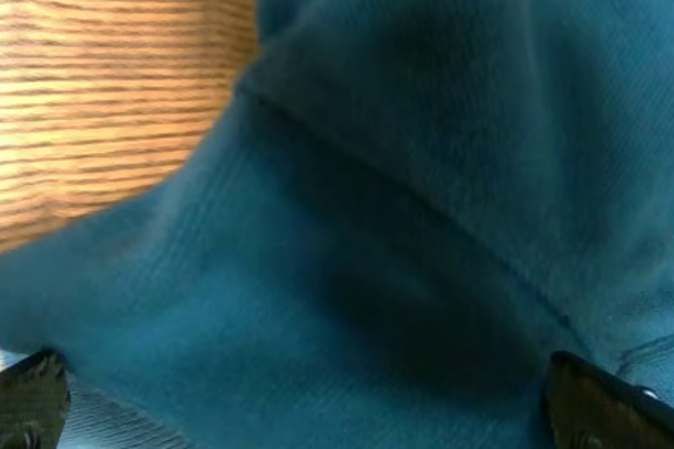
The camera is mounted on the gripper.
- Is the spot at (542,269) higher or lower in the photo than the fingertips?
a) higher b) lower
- a
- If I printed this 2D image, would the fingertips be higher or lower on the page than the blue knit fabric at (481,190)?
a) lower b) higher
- a
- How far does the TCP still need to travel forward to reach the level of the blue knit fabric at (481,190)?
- 1.4 cm
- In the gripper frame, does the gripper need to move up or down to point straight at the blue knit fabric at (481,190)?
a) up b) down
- a
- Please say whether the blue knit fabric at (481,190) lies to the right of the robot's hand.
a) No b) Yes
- b
